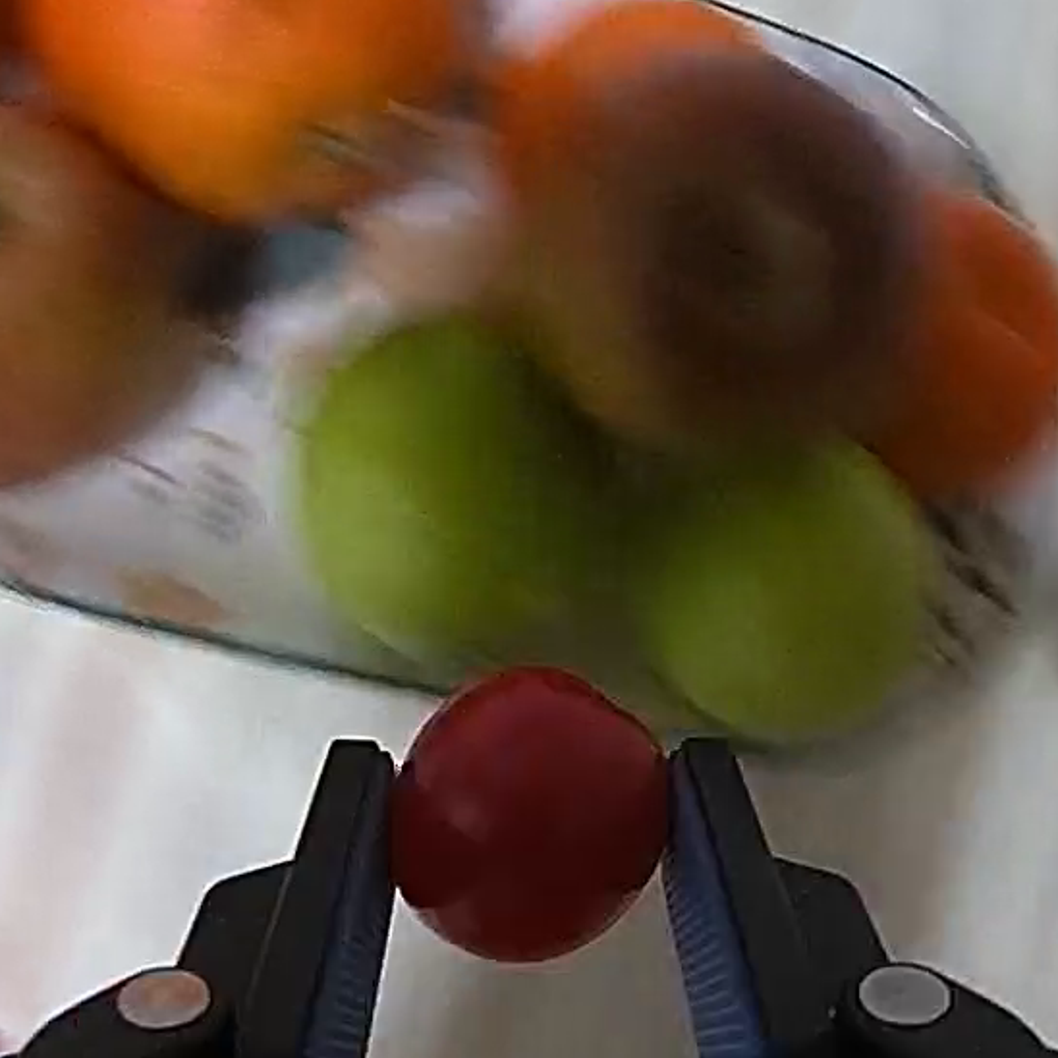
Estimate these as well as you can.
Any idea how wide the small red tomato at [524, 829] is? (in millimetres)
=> approximately 27 mm
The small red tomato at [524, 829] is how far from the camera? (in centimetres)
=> approximately 10.8 cm
